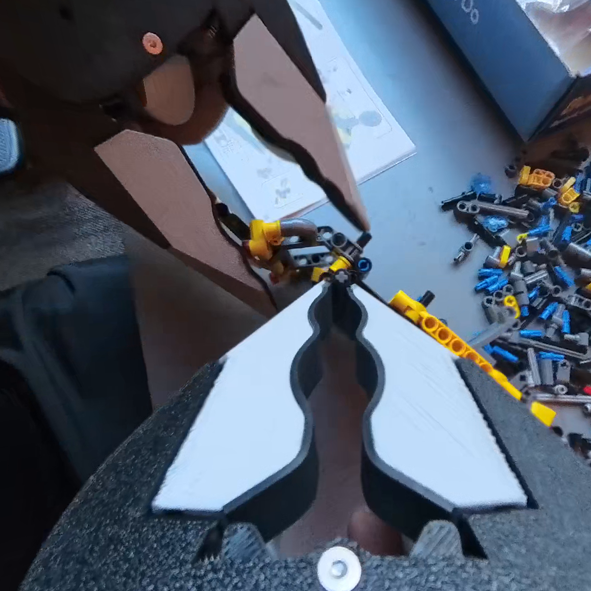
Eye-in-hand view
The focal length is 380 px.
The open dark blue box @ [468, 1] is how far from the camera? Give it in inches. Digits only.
10.3
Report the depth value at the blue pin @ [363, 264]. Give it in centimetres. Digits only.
17.4
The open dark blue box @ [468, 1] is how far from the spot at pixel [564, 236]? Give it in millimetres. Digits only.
172
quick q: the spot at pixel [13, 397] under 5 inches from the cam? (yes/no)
No.
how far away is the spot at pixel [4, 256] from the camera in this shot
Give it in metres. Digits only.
1.035
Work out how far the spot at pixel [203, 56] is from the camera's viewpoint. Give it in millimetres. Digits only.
160
